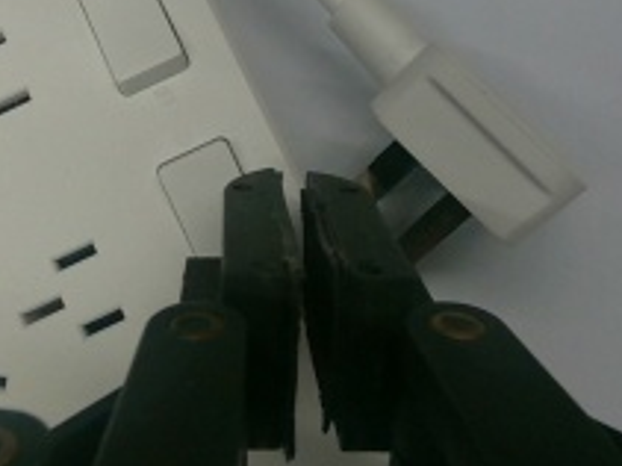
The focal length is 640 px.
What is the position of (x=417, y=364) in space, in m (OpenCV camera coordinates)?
(0.011, 0.013, 0.068)

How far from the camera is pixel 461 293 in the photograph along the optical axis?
0.139 m

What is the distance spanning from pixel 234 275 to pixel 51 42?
0.223 feet

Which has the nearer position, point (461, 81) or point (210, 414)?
point (210, 414)

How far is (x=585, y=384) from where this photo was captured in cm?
13.9

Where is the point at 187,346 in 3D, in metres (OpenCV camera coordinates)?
(-0.013, 0.012, 0.066)

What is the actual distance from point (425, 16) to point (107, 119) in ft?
0.244

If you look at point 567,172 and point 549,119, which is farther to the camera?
point 549,119

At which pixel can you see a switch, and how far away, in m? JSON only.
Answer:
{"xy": [201, 187], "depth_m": 0.112}

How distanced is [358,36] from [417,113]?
21 mm

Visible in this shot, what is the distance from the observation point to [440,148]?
0.352 ft

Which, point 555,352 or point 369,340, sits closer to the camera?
point 369,340

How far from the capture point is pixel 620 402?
13.9 centimetres

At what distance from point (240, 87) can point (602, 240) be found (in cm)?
8.3

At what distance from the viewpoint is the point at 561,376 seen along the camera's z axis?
0.139 meters

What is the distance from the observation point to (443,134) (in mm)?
107

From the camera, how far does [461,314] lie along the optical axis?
2.92 inches

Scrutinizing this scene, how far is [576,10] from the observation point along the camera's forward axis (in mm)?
144
